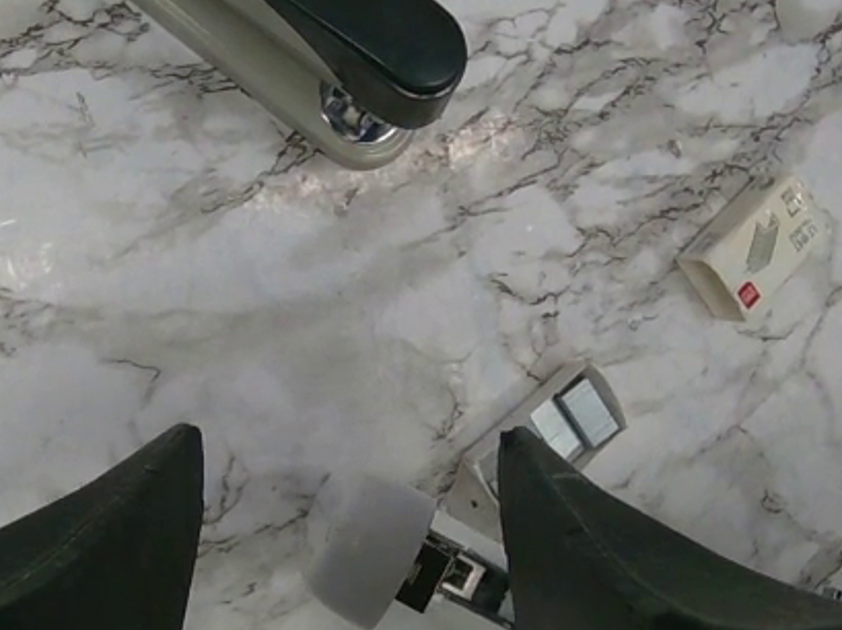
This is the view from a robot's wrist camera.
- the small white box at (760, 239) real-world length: 2.3 inches.
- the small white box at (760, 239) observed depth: 11.9 inches.
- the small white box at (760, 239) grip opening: 1.4 inches.
